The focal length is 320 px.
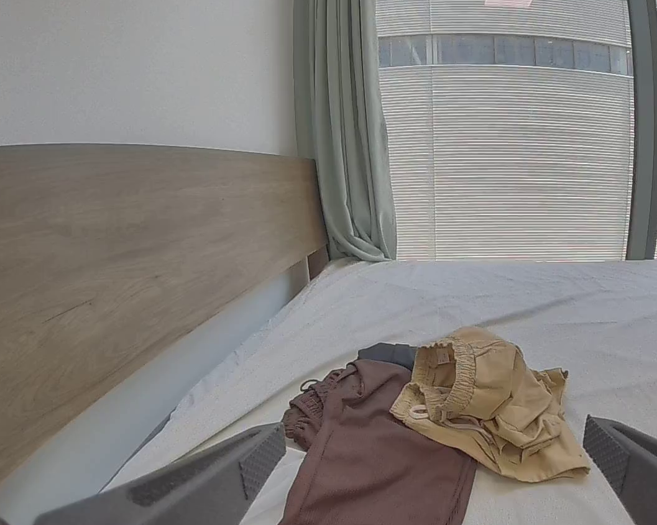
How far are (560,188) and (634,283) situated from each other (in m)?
0.637

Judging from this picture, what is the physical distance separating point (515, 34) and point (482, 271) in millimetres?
1186

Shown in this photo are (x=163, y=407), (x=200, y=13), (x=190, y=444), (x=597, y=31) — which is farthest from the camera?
(x=597, y=31)

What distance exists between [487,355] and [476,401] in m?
0.071

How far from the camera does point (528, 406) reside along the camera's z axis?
0.400 m

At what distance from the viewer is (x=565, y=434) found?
0.355 meters

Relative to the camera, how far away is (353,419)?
1.462 ft

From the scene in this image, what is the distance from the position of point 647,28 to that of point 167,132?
203.1 centimetres

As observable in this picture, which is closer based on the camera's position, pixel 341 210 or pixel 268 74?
pixel 268 74

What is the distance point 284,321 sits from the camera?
3.004ft

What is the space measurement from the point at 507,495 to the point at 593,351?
0.443 m

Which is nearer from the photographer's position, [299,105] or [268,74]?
[268,74]

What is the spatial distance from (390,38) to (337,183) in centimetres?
77.9

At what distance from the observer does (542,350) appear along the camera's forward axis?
59.4cm

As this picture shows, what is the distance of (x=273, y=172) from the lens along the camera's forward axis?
1131 millimetres

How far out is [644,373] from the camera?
0.419m

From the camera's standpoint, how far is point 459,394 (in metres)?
0.379

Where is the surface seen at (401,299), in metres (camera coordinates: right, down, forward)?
(0.228, 0.118, 1.009)

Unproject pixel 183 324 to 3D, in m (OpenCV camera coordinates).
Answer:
(-0.315, 0.129, 0.689)

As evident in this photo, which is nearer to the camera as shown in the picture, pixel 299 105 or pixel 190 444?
pixel 190 444

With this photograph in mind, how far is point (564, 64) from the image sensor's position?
1.125m

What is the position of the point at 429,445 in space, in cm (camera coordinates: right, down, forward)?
(12.6, 25.5, 39.3)

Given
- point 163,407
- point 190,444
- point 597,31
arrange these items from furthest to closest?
point 597,31, point 163,407, point 190,444
